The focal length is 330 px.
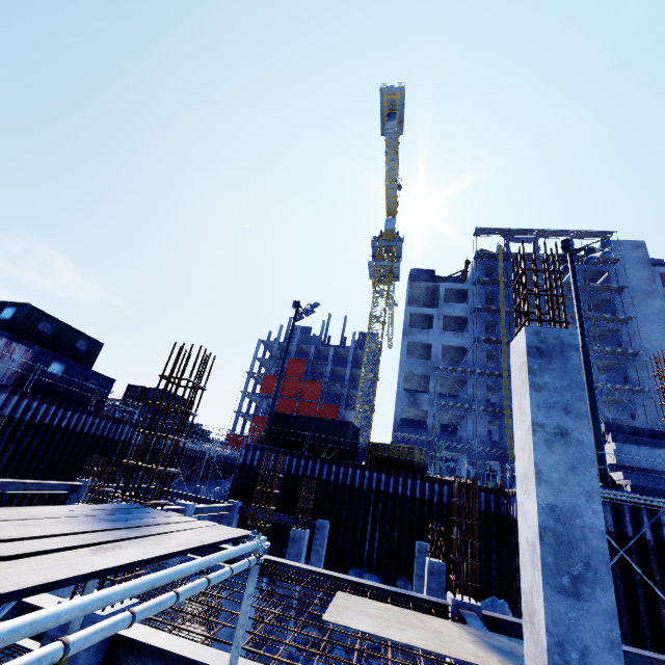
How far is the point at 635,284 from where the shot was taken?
38969 mm

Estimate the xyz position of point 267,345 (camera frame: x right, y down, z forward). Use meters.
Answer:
(-14.27, 2.85, 73.06)

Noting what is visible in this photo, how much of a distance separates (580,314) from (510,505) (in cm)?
1038

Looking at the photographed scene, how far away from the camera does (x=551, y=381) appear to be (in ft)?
13.0

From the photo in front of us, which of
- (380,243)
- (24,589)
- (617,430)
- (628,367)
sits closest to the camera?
(24,589)

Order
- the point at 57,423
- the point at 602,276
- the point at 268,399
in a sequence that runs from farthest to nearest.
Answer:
the point at 268,399 > the point at 602,276 > the point at 57,423

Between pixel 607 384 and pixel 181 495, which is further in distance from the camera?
pixel 607 384

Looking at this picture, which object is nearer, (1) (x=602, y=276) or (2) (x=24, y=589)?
(2) (x=24, y=589)

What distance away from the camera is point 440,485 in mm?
19125

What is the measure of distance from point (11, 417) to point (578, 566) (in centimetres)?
2155

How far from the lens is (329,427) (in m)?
22.6

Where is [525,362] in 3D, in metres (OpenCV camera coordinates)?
(2.42, 0.37, 4.18)

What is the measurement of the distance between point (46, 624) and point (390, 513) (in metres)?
20.4

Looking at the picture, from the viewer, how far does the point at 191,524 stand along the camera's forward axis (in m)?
2.91

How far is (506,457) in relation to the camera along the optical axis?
109 ft

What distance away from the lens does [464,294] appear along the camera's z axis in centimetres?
4403

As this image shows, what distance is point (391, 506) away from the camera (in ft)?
62.2

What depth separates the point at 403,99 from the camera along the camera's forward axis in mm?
45531

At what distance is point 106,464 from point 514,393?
2492 cm

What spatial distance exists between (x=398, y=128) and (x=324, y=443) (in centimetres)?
4675

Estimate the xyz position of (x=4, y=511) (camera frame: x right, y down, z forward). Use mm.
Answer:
(-2112, 1155, 2143)

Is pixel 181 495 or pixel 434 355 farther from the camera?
pixel 434 355

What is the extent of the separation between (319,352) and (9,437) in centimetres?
5704
